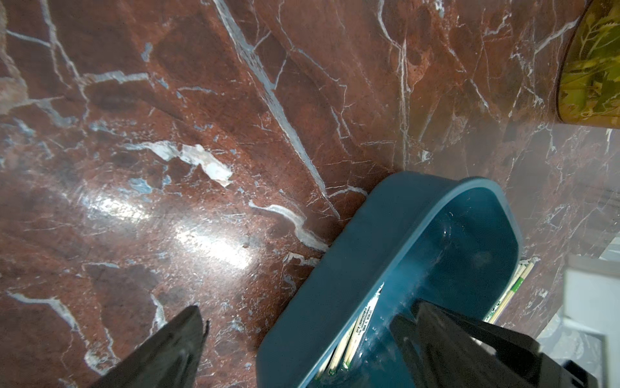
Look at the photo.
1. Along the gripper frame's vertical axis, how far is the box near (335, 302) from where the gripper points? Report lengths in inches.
It's 1.3 inches down in the gripper's frame.
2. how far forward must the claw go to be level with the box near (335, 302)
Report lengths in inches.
1.3 inches.
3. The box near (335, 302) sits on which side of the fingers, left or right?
Confirmed: right.
